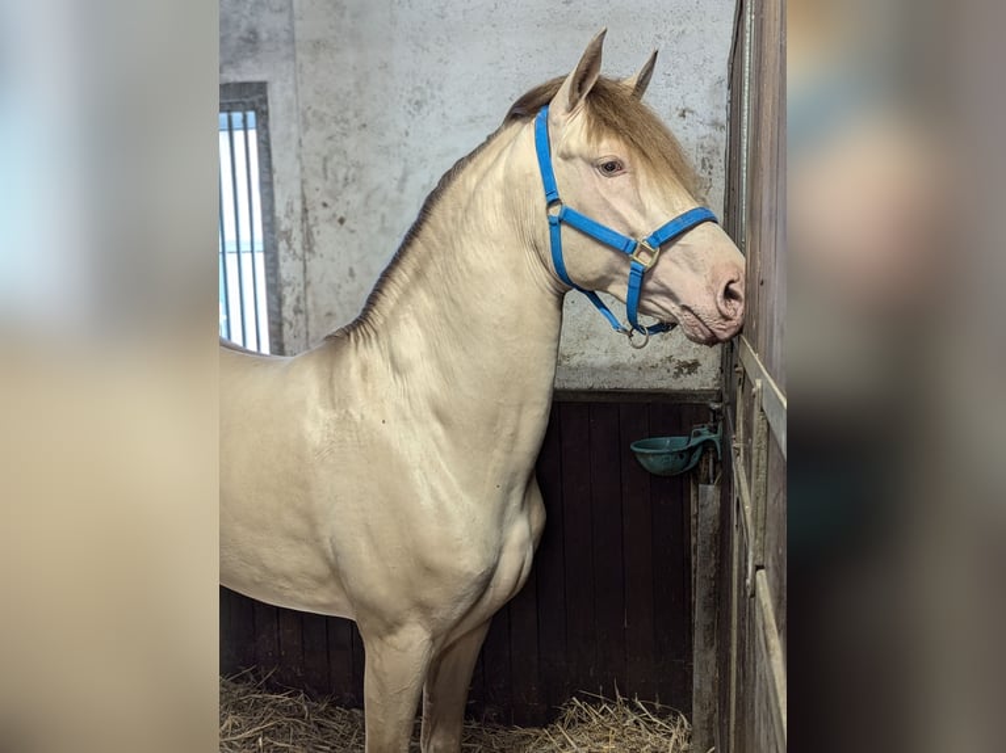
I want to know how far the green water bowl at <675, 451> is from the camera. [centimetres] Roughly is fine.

Approximately 395 centimetres.

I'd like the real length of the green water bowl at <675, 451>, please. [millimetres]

About 300 millimetres, I think.

